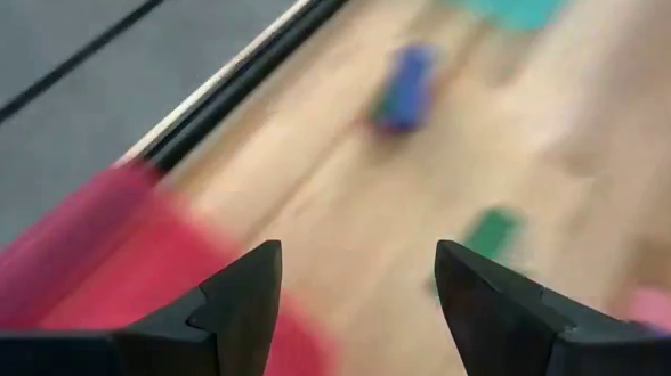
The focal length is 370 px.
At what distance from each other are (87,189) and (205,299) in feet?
0.660

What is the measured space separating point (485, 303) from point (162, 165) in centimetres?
27.4

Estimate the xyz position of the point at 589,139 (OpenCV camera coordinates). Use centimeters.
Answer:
(21.0, -4.0, 30.8)

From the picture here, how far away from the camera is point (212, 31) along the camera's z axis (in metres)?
1.376

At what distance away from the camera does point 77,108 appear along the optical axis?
4.067 feet

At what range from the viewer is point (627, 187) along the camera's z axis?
28.9cm

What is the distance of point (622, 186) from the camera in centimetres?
29.0

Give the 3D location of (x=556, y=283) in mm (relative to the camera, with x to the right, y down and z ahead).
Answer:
(154, 66, 257)

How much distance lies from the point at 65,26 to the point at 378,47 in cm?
161.7

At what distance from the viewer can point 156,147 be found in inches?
11.37

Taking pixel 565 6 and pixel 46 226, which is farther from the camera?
pixel 565 6

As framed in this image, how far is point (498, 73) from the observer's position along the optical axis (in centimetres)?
34.0

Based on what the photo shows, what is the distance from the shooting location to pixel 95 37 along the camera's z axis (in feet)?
4.589

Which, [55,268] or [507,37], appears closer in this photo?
[55,268]

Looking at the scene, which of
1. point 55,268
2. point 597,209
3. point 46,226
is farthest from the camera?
point 597,209

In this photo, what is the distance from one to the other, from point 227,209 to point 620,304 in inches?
11.24

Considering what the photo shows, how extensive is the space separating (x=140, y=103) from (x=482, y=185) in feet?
4.126

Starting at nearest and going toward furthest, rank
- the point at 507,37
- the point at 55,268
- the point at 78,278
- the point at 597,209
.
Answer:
the point at 55,268 < the point at 78,278 < the point at 597,209 < the point at 507,37

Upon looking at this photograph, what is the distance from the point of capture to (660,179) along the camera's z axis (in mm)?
292

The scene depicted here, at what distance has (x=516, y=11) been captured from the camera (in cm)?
37.1

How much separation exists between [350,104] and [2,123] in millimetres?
1445

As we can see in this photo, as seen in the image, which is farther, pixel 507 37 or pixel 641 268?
pixel 507 37

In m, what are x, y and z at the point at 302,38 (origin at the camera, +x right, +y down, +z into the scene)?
(-0.031, -0.143, 0.354)
